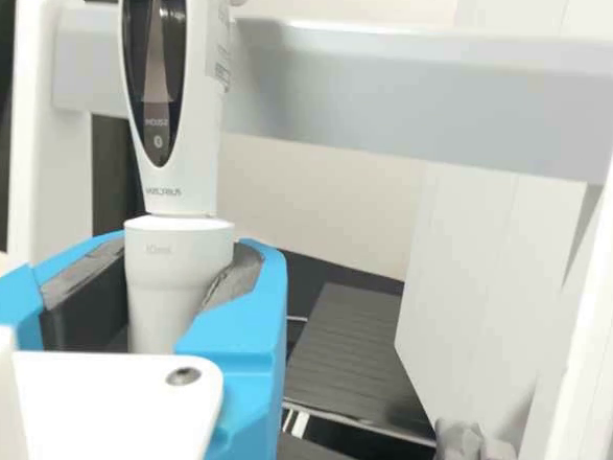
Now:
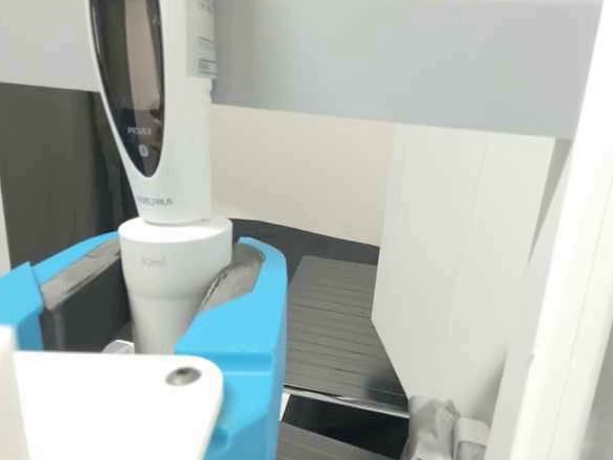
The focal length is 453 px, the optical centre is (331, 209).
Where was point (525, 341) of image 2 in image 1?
[560, 354]
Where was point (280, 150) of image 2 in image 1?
[304, 180]
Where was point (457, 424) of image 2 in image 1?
[484, 444]
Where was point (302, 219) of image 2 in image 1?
[322, 247]
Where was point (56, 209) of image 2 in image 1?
hidden
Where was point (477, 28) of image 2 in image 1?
[525, 89]
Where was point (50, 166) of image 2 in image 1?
hidden
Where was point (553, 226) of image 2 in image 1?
[587, 255]
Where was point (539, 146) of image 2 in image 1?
[568, 187]
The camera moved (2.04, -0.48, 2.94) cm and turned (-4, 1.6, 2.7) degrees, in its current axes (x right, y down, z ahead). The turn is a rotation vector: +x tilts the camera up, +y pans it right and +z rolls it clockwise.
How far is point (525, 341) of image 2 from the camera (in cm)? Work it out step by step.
Match in image 1: (560, 354)
Lens distortion: small
Corrected for the turn = (560, 354) rotated by (4, -1.6, -2.7) degrees = (546, 308)
Parallax in y = 308 - 341 = -33 px
Pixels from centre = 308 - 209 = 99 px
Depth = (focal length * move down - pixels from centre * move ahead) / parallax = (453 * (-0.48) - 99 * 2.94) / (-33) = (-217.44 - 291.06) / (-33) = -508.5 / (-33) = 15.4 cm
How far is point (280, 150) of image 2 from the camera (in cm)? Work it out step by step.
Match in image 1: (304, 180)
Lens distortion: small
Corrected for the turn = (304, 180) rotated by (4, -1.6, -2.7) degrees = (289, 150)
Parallax in x = 289 - 280 = 9 px, too small to triangulate
Depth by eye: about 112.0 cm
